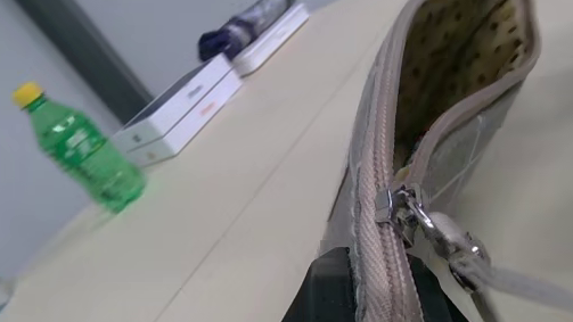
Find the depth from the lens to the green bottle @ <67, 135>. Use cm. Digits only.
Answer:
45
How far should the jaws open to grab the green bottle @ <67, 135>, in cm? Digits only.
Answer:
5
